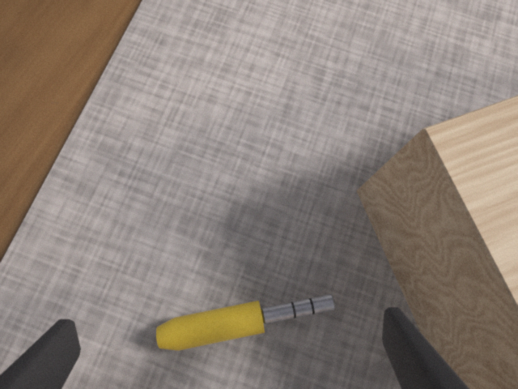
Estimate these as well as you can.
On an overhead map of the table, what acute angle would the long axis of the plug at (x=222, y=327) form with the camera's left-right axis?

11°.

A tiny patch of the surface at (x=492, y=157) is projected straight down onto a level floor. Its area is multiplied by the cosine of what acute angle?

0°.

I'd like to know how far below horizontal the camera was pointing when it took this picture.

75°.

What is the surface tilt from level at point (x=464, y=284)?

90°.

